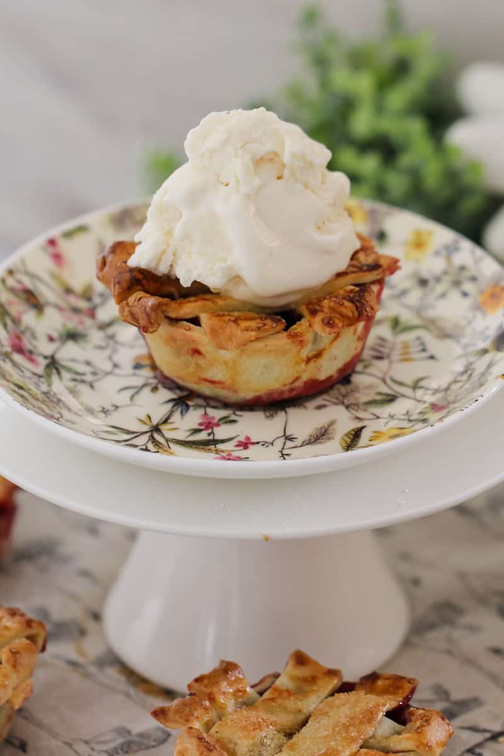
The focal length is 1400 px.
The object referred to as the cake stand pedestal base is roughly 4.1 inches long.
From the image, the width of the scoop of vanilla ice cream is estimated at 2.4 inches.
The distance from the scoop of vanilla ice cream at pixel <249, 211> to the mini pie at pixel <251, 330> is 1.4 inches.
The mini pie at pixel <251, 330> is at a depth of 16.7 inches.
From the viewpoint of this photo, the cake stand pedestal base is 18.7 inches away.
